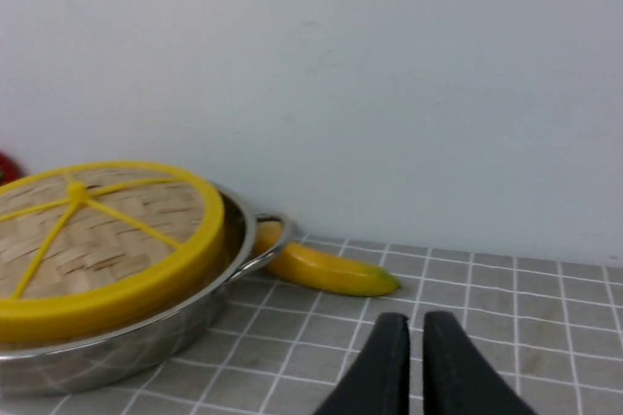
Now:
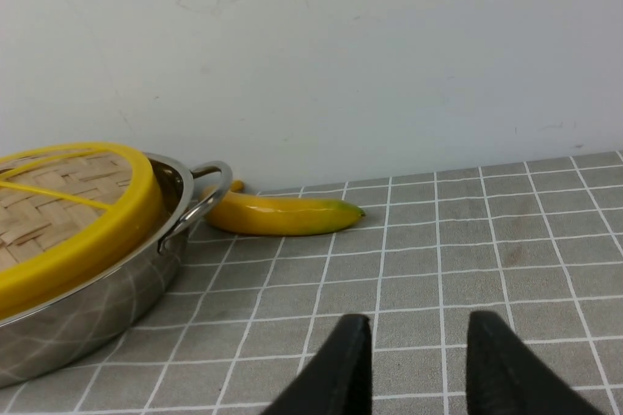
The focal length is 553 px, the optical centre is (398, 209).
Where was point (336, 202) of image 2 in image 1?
[377, 270]
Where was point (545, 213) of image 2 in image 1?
[568, 324]
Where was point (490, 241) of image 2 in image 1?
[512, 342]
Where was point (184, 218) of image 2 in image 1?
[243, 267]
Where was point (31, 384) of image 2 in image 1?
[73, 397]
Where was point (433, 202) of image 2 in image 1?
[465, 285]
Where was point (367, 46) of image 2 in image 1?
[433, 132]
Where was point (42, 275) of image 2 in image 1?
[111, 305]
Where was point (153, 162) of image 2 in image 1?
[224, 201]
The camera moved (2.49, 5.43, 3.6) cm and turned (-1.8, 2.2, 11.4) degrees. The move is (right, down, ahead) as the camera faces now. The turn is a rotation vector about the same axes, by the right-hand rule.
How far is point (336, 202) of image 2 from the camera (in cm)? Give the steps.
Match in image 1: (377, 270)
Lens distortion: small
Without the rotation = (377, 270) rotated by (1.8, -2.2, -11.4) degrees = (367, 258)
Shift in y = 258 - 202 = 56 px
Pixels from centre = 258 - 209 = 49 px
Depth = (focal length · move down - pixels from centre · move ahead) / shift = (553 · 5.43 - 49 · 3.6) / 56 = (3002.79 - 176.4) / 56 = 2826.39 / 56 = 50.5 cm
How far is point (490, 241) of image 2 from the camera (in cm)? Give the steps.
Match in image 1: (512, 342)
Lens distortion: small
Without the rotation = (512, 342) rotated by (1.8, -2.2, -11.4) degrees = (511, 300)
Shift in y = 300 - 241 = 59 px
Pixels from centre = 300 - 209 = 91 px
Depth = (focal length · move down - pixels from centre · move ahead) / shift = (553 · 5.43 - 91 · 3.6) / 59 = (3002.79 - 327.6) / 59 = 2675.19 / 59 = 45.3 cm
